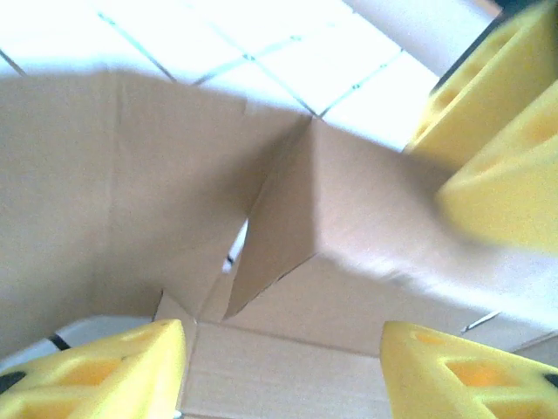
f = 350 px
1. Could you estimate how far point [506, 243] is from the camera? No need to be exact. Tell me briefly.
The camera is separated from point [506, 243] by 0.09 m.
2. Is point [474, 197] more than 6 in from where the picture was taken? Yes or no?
no
